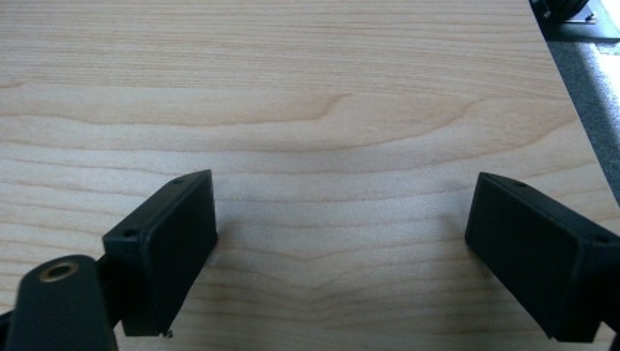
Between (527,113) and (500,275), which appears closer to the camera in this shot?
(500,275)

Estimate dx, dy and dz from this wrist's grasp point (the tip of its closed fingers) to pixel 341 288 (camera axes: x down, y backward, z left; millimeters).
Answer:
(35, -11, -4)

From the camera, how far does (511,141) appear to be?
0.151 metres

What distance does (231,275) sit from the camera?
0.405 ft

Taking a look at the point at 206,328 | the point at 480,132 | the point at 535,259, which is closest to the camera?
the point at 535,259

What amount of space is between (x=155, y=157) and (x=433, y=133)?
13.1cm

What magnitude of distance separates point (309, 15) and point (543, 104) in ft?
0.446

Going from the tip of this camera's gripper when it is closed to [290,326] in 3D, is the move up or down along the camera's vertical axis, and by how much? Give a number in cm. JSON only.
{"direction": "down", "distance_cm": 4.8}

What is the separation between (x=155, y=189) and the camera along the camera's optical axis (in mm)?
139

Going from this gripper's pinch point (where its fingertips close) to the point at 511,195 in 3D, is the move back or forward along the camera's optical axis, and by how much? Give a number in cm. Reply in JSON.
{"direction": "back", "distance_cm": 2.8}

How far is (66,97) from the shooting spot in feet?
0.527

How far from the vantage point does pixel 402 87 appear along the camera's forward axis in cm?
16.5

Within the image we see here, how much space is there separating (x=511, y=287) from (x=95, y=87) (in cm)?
19.8

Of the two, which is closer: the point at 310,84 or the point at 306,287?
the point at 306,287

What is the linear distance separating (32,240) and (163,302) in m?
0.101

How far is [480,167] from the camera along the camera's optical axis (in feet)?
0.479

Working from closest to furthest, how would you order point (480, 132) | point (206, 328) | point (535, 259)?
1. point (535, 259)
2. point (206, 328)
3. point (480, 132)

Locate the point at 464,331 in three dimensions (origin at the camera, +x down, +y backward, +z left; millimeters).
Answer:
(58, -118, -58)

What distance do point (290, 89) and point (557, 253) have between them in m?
0.129

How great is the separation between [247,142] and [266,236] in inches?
1.81

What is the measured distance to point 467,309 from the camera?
0.121 metres

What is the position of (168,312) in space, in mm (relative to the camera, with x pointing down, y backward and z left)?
(31, -73, 32)

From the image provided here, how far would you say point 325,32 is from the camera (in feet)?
0.597

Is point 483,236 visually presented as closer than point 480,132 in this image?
Yes

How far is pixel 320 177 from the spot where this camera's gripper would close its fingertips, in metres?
0.031

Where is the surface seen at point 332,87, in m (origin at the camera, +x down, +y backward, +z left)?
(-0.046, -0.164, -0.012)

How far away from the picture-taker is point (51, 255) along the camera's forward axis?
128mm
